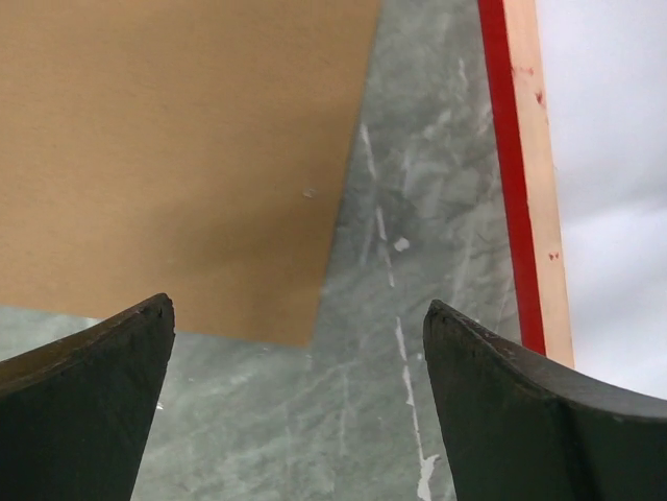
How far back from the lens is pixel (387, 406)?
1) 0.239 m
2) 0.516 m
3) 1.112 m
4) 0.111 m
1
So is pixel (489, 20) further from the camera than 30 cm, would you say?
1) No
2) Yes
1
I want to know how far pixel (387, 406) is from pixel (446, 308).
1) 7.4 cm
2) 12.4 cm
2
